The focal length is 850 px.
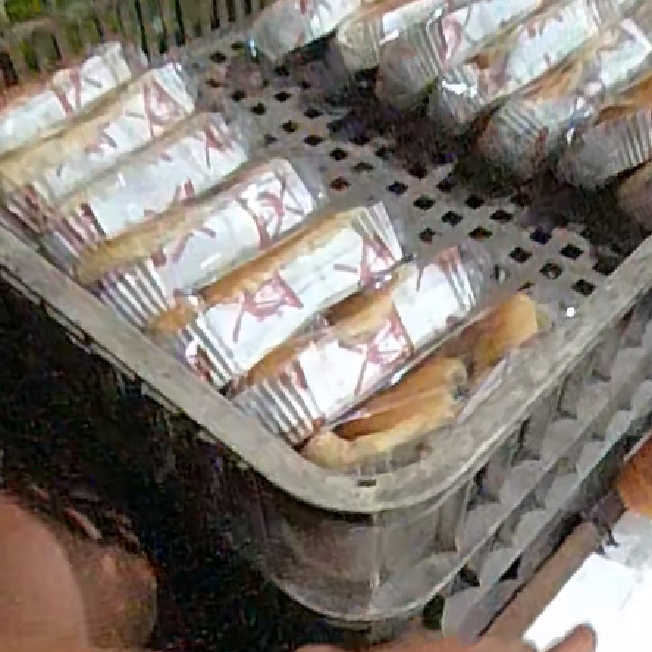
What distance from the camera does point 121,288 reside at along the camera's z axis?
0.394 meters

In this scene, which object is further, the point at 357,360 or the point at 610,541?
the point at 610,541

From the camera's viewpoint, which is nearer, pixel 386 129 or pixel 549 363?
pixel 549 363

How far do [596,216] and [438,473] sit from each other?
0.859ft

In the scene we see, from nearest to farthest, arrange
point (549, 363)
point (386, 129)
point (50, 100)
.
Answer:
1. point (549, 363)
2. point (50, 100)
3. point (386, 129)

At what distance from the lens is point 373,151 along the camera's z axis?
0.560 meters

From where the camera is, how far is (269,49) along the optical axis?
1.979 feet

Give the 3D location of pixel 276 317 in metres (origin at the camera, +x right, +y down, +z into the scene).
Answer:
(-0.021, -0.003, 0.383)

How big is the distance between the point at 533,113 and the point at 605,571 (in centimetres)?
28.7

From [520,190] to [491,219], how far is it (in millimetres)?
25

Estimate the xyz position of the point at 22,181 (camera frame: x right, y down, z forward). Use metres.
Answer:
(-0.148, -0.071, 0.442)

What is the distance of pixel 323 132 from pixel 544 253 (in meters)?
0.177

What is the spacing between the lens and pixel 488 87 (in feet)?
1.727

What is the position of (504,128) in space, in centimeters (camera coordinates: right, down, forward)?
(10.8, -11.8, 50.9)

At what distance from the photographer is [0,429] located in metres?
0.477

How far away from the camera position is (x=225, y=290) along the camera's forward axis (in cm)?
38.0

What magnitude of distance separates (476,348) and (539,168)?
0.178 meters

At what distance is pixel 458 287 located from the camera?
39.1cm

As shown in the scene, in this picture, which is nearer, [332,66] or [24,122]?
[24,122]

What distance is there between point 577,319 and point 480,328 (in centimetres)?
5.2

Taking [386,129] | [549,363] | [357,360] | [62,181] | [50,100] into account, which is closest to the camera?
[549,363]

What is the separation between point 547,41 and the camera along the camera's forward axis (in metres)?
0.529

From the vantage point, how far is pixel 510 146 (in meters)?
0.508
